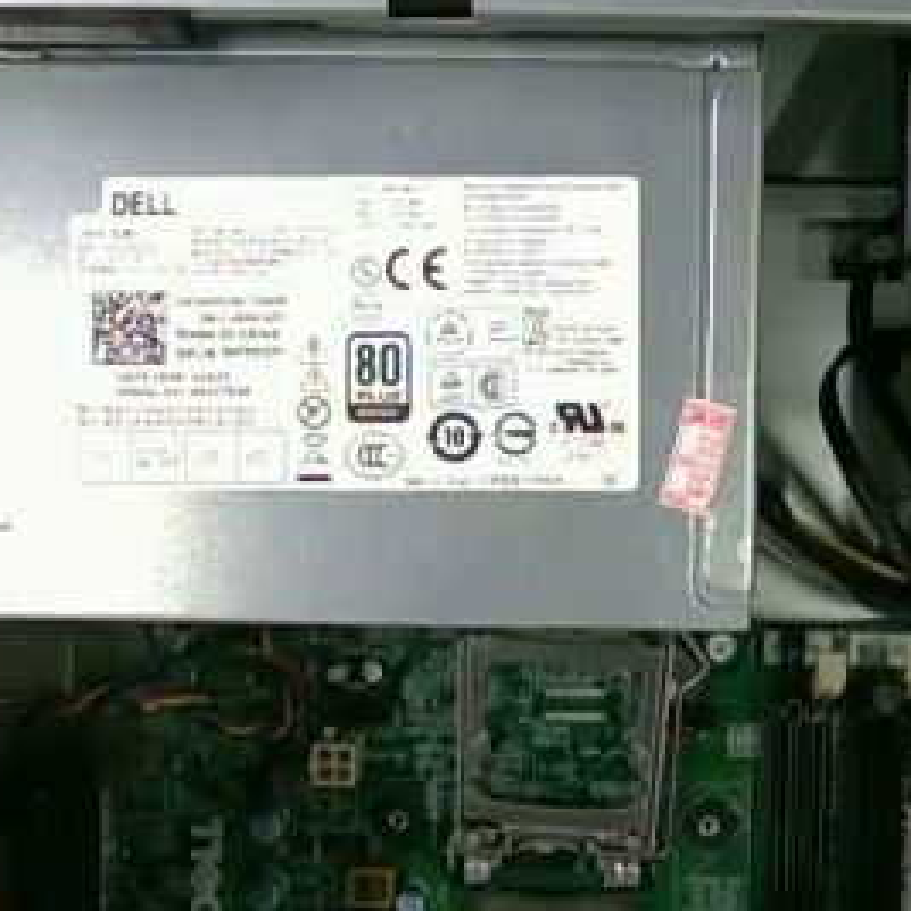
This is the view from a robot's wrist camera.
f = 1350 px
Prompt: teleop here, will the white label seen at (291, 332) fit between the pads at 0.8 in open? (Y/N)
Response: N

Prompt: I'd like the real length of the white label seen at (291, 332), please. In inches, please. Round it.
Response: 3 in

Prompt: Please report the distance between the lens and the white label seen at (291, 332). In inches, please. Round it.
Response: 7 in

